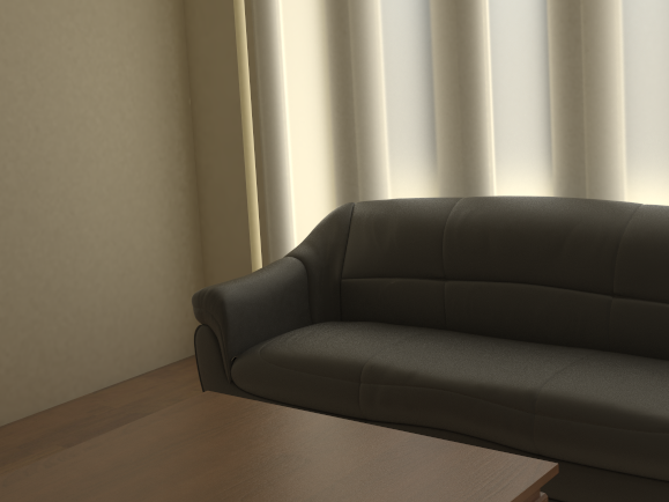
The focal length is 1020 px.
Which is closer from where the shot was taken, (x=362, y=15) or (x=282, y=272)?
(x=282, y=272)

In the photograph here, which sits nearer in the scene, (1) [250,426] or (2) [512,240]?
(1) [250,426]

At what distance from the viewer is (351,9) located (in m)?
4.56

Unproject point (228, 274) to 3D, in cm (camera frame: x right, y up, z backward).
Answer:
(-55, -12, -535)

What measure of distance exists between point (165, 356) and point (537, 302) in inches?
87.6

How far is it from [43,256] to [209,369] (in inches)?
43.4

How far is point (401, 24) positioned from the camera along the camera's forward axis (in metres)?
4.42

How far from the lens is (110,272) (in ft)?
16.2

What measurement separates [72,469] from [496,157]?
229cm

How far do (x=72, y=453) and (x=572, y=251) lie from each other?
6.17 feet

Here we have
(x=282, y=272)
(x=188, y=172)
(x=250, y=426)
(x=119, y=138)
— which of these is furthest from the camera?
(x=188, y=172)

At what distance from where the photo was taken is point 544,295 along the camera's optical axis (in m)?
3.77

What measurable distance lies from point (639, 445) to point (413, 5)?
218 centimetres

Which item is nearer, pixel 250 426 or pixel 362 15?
pixel 250 426

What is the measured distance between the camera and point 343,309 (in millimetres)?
4337

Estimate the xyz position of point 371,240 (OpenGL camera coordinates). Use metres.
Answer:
(0.15, 0.05, -4.24)

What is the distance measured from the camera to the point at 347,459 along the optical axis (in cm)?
266

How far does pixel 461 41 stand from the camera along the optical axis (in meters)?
4.26

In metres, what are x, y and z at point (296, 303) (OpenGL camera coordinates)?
(-0.16, -0.22, -4.26)

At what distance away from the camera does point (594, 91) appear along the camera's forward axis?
3.96m

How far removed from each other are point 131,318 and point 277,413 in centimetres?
220

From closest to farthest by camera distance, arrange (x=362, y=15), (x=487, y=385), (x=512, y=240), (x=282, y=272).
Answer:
(x=487, y=385) < (x=512, y=240) < (x=282, y=272) < (x=362, y=15)

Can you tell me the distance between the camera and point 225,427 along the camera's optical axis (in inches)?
116
